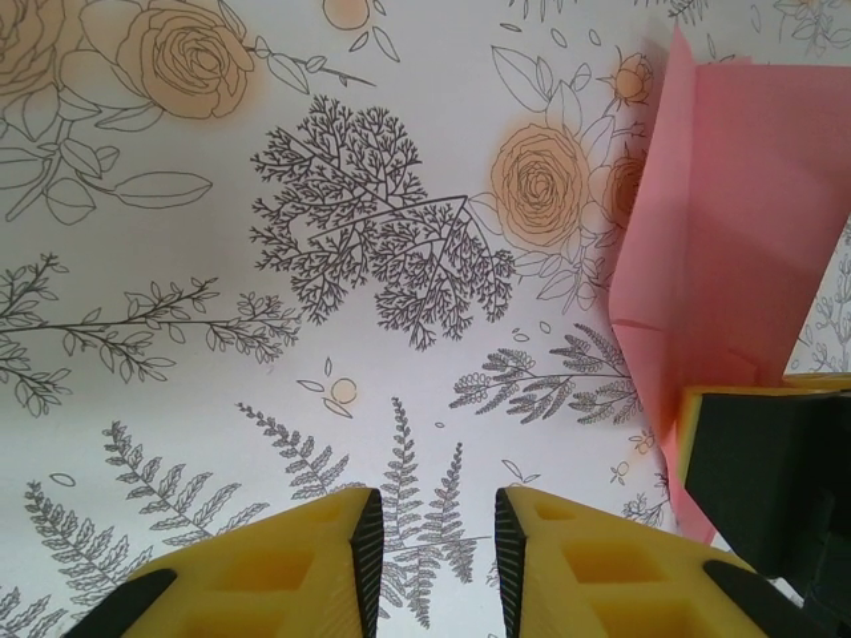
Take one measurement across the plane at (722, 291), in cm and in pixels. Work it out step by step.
Actual span ≈ 6.3 cm
Edges: (617, 264), (807, 313)
Span in the image = √((807 - 617)² + (313 - 264)²) = 196 px
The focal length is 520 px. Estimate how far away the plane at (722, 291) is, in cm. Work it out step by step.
Distance from the camera = focal length × actual span / span in the image = 520 × 6.3 / 196 = 16.7 cm
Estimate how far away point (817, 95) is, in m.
0.157
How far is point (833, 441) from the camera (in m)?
0.140
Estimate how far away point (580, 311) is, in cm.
18.3
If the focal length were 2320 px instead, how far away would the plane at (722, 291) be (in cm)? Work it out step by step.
Distance from the camera = focal length × actual span / span in the image = 2320 × 6.3 / 196 = 74.6 cm
